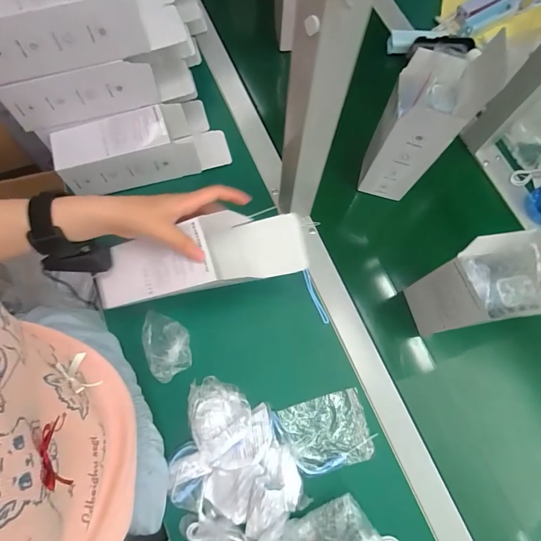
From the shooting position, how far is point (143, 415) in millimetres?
394

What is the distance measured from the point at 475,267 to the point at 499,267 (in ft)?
0.100

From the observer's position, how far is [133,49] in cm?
43.3

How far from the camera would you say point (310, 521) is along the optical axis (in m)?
0.395

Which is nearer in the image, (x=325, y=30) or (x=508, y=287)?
(x=325, y=30)

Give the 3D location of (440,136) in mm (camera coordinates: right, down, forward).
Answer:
(204, -161, 410)

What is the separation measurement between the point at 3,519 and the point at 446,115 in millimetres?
484

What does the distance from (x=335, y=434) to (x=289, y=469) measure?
72 millimetres

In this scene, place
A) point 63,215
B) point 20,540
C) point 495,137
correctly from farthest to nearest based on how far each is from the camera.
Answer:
1. point 495,137
2. point 63,215
3. point 20,540

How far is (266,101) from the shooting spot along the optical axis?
0.803 metres

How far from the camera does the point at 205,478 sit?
428 millimetres

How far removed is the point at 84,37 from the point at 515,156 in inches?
25.84

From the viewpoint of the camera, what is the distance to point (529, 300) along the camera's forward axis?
13.19 inches

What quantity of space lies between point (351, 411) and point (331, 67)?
396mm

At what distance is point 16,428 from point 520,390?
571mm

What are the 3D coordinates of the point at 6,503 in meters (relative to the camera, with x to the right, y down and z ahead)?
(-0.125, 0.111, 0.162)

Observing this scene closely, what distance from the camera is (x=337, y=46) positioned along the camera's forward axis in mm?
248

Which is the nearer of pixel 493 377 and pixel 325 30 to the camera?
pixel 325 30

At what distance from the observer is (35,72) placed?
1.370ft

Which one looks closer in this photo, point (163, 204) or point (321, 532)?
point (163, 204)

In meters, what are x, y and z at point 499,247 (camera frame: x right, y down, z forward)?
(0.234, -0.023, 0.349)

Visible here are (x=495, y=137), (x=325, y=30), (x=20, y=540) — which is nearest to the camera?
(x=20, y=540)

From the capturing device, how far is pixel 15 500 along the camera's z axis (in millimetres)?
167
